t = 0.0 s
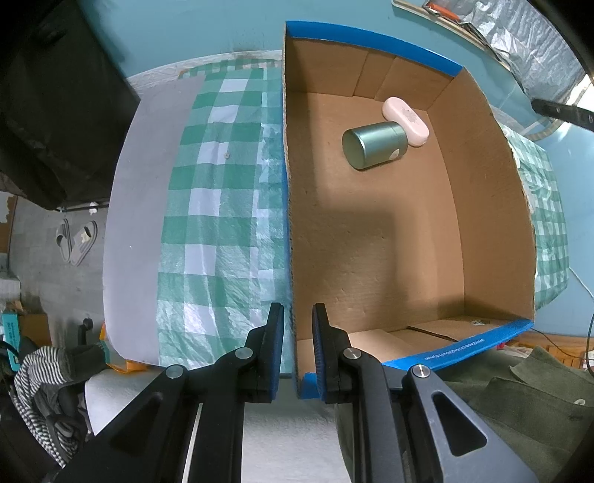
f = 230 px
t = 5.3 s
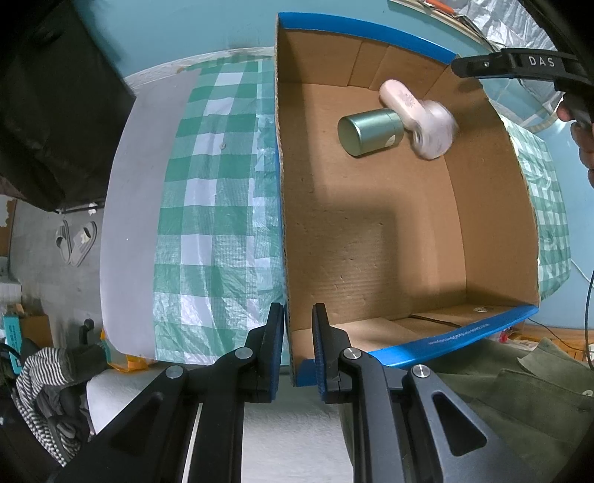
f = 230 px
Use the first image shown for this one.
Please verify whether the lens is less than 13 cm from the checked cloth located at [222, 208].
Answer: nope
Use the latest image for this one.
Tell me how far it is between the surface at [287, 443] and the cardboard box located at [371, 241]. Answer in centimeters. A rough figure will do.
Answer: 58 cm
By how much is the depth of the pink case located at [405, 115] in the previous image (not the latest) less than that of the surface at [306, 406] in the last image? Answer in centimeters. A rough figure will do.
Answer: 27 cm
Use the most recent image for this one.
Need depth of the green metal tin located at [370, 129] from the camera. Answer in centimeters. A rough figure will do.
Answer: 19 cm
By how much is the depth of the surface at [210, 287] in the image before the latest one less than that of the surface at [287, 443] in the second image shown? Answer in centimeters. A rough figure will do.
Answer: 23 cm
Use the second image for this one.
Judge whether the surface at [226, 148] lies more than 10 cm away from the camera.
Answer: yep
